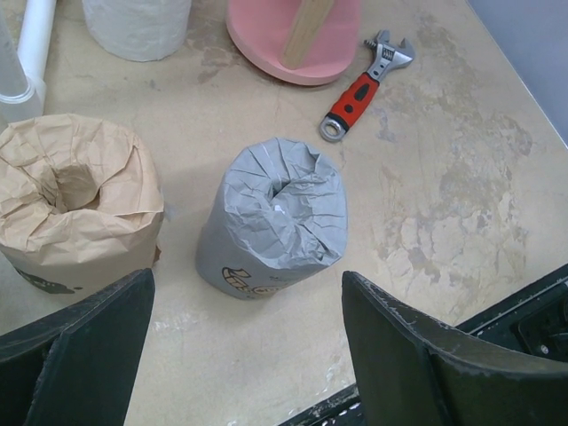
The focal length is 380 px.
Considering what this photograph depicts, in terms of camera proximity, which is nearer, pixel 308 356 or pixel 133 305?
pixel 133 305

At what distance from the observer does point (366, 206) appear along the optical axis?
459 millimetres

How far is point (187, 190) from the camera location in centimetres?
38.6

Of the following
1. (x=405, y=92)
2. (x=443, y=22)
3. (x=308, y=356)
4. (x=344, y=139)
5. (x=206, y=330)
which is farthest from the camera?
(x=443, y=22)

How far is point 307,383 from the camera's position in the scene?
1.161 ft

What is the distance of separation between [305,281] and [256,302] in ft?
0.187

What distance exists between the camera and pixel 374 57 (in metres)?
0.569

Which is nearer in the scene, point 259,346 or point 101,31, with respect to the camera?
point 259,346

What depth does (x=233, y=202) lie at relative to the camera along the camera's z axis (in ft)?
0.884

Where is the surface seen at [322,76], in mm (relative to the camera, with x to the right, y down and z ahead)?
(47, -169, 478)

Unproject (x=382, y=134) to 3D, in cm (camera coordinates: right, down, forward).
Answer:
(13.1, -10.4, 51.6)

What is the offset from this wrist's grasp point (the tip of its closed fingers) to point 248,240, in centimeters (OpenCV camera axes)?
(-1.0, -0.6, 11.7)

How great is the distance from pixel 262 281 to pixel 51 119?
0.601ft

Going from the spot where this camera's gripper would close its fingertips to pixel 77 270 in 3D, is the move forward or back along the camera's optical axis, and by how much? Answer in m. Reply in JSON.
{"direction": "forward", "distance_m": 0.077}

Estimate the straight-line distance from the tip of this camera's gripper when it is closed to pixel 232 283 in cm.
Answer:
18.1

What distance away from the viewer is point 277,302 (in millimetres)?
374

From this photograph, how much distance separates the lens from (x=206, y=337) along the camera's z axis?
0.337m

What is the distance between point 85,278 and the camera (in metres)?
0.238

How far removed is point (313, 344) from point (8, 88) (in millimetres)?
350

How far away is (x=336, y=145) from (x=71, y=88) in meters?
0.304

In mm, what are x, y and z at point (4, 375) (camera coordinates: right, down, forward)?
(-45, 27, 59)

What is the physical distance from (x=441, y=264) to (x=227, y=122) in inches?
11.92

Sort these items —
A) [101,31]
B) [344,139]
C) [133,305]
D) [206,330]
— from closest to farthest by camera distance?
[133,305], [206,330], [101,31], [344,139]

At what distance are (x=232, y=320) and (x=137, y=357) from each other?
23.2cm

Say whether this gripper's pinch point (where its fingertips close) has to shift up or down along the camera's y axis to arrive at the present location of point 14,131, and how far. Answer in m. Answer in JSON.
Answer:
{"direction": "up", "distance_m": 0.074}

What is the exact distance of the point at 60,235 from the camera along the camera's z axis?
0.210 m
